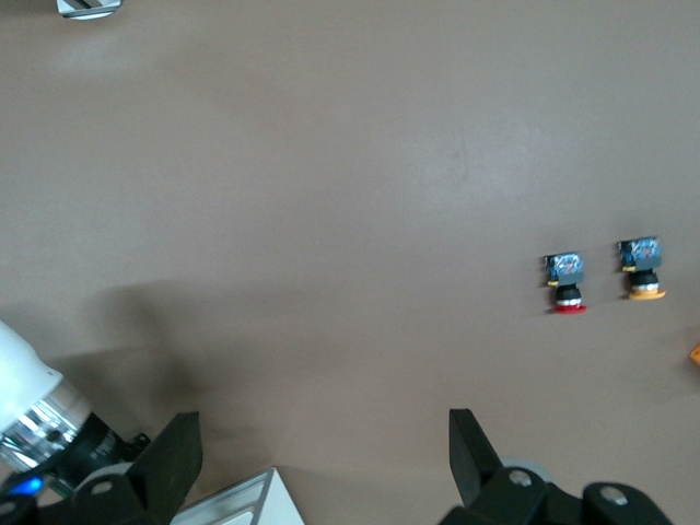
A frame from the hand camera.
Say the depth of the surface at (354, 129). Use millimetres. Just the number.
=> 544
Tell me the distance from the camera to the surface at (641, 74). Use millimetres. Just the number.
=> 532
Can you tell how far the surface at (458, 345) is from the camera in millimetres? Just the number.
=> 569
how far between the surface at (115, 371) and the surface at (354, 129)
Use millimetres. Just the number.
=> 459
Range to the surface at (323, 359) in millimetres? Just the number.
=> 573
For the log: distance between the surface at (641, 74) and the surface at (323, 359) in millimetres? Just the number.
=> 551
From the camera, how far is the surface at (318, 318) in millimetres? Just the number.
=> 568
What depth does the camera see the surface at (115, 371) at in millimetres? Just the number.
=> 575
